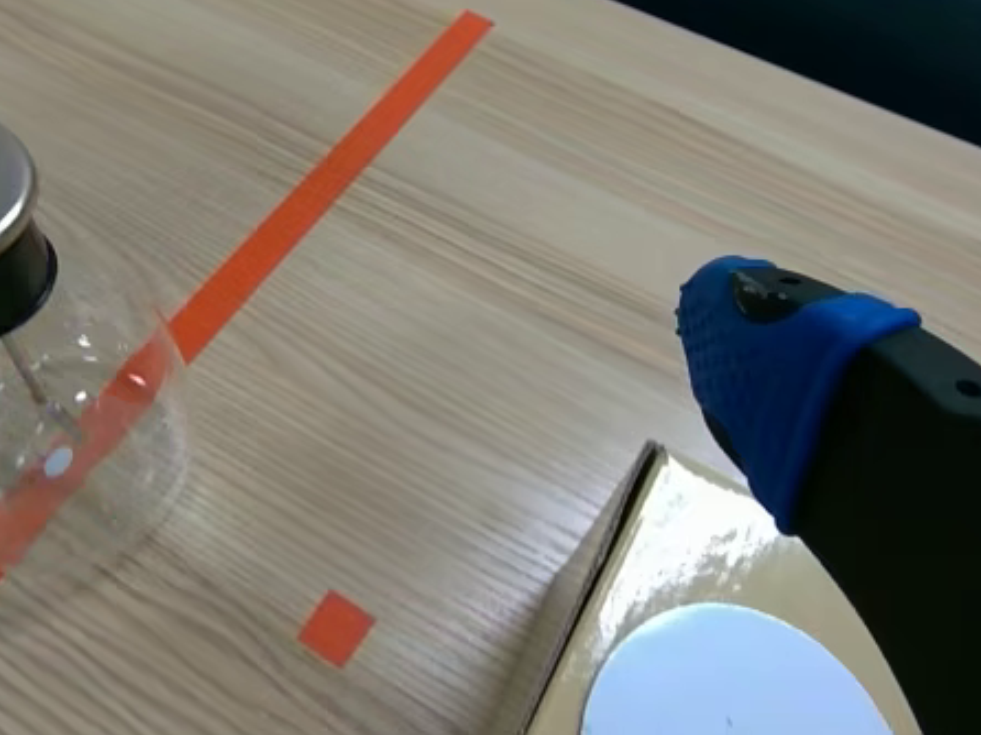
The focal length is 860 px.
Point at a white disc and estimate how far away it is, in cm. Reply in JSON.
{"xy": [718, 703], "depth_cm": 18.8}
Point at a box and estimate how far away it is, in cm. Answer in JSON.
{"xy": [678, 538], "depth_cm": 21.1}
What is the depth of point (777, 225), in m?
0.411
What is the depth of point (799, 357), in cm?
9.0
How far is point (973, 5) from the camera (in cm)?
46.6
